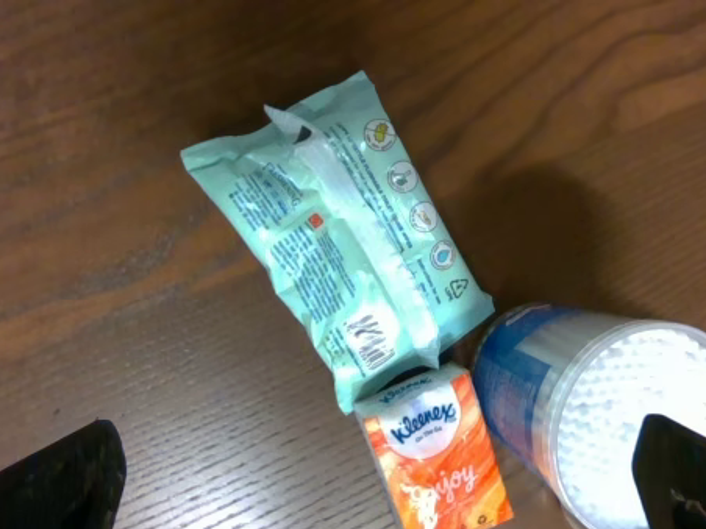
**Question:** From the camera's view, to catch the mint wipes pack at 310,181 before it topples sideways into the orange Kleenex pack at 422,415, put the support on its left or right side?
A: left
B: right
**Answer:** B

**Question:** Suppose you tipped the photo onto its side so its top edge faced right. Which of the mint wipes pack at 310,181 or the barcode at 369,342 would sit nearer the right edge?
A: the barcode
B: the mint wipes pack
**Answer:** B

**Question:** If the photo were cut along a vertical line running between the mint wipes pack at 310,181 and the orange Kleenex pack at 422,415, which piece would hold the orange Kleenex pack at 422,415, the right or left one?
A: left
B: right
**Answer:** B

